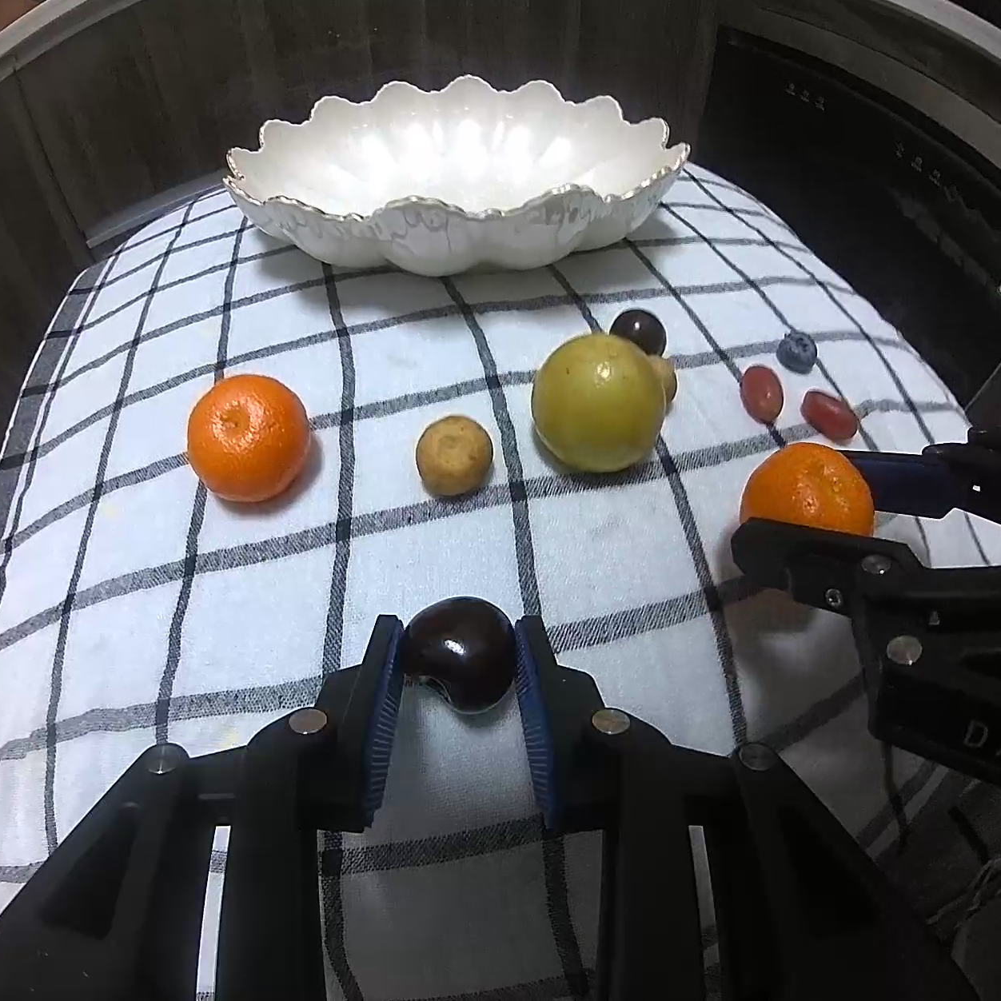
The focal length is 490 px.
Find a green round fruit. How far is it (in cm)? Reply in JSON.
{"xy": [598, 404], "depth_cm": 14.7}
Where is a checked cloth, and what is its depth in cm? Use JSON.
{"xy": [384, 537], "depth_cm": 16.2}
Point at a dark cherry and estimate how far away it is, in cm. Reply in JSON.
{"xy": [460, 656], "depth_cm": 10.7}
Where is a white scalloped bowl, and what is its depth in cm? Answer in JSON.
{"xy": [456, 233], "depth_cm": 17.9}
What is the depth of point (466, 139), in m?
0.32
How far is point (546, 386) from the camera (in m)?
0.15
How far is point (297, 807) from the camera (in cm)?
5.6
